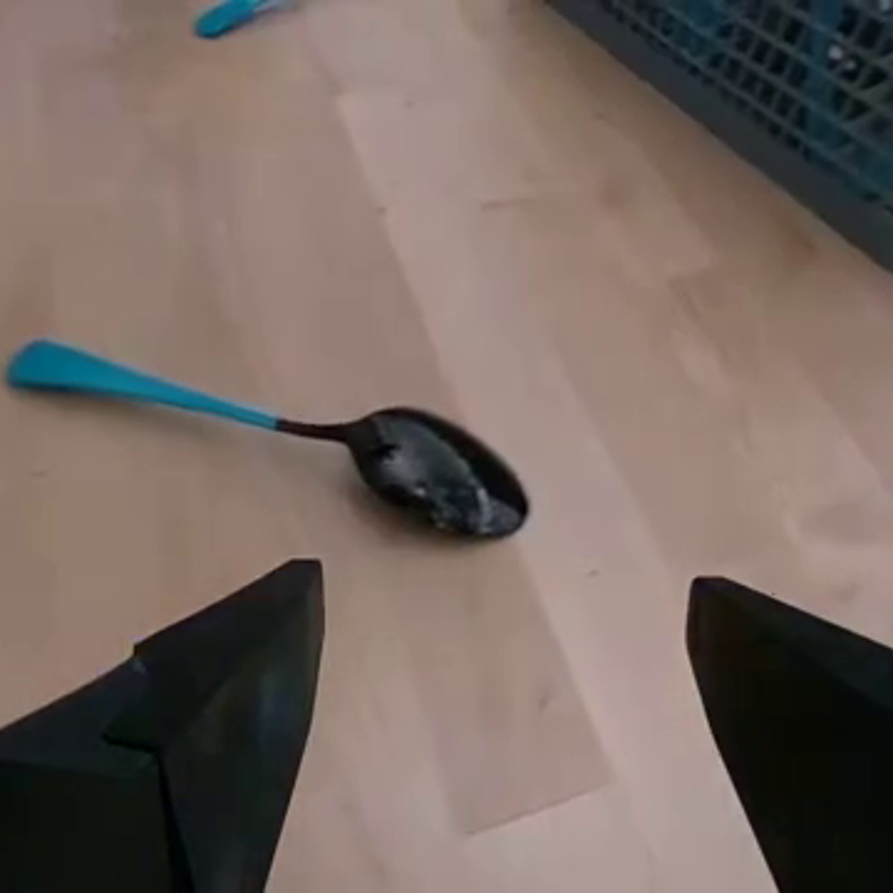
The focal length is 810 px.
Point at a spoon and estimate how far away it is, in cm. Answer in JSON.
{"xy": [425, 462], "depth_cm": 26.9}
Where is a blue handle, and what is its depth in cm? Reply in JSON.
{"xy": [50, 368], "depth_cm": 29.2}
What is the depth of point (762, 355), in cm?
32.5
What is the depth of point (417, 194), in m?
0.370
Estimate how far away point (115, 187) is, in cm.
36.1
